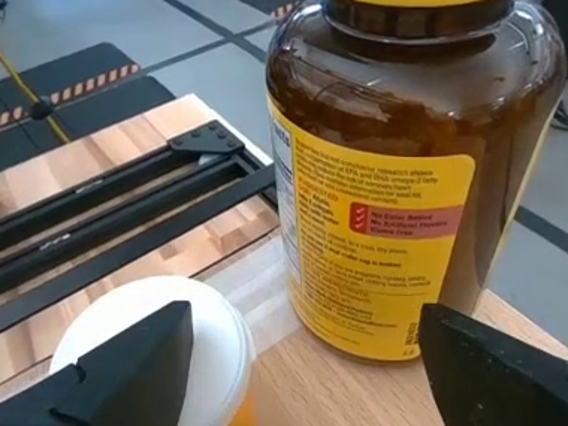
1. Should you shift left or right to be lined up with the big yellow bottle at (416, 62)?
right
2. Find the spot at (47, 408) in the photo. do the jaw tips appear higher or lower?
higher
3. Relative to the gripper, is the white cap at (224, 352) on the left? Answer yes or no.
yes
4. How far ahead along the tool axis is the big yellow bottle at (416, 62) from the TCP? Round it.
approx. 1 cm
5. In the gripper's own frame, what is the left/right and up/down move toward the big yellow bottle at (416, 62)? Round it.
right: 2 cm, then up: 5 cm
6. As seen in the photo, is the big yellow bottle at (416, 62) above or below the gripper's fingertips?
above
